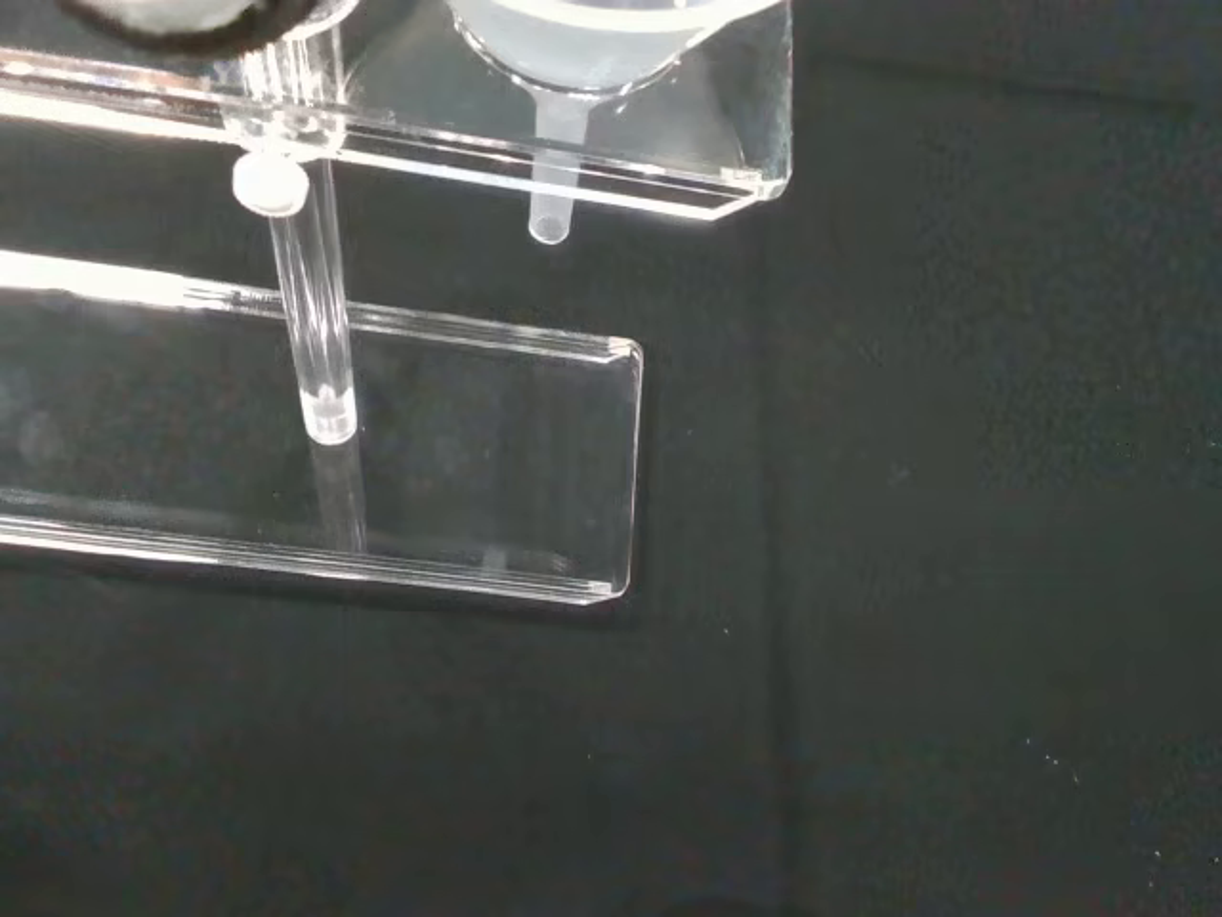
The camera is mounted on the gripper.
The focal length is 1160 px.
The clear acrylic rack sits three hundred seventy-five millimetres from the camera.
